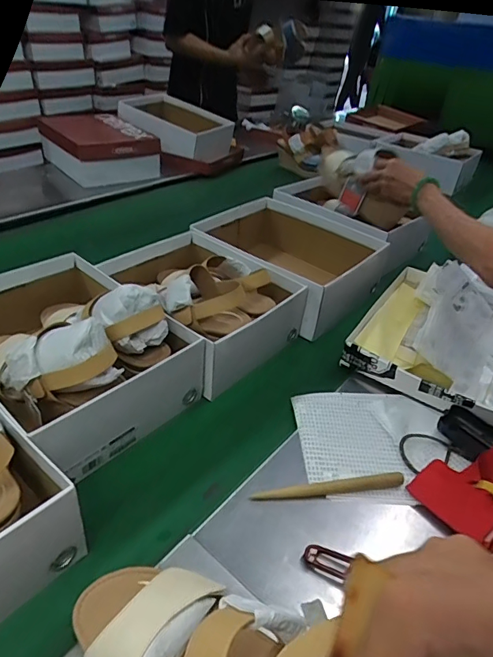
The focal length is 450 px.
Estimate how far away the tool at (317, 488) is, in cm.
51.6
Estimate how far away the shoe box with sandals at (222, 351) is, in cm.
76.1
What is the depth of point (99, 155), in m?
1.306
